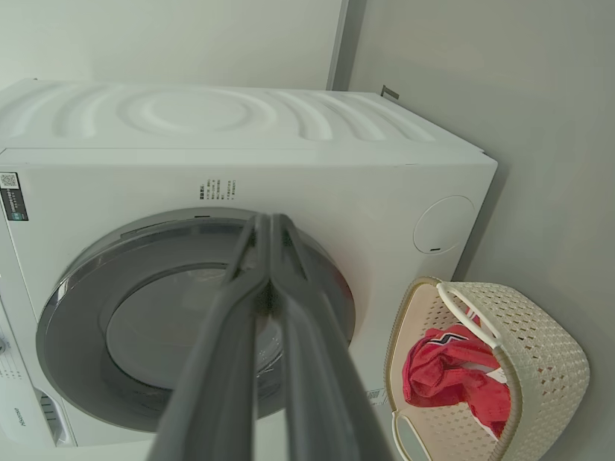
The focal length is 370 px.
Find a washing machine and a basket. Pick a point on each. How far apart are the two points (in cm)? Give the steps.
Washing machine: at (82, 189), depth ≈ 44.4 cm
Basket: at (536, 350), depth ≈ 41.9 cm
Difference across the image ≈ 57.0 cm
Depth difference = 44.4 - 41.9 = 2.5 cm
Distance = √(difference across the image² + depth difference²) = √(57.0² + 2.5²) = 57.1 cm
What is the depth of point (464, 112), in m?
0.683
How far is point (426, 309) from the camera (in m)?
0.548
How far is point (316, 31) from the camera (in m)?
0.933
